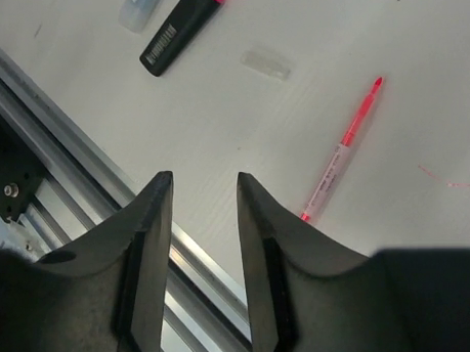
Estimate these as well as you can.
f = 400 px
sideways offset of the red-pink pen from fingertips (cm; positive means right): 7
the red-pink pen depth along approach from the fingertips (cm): 4
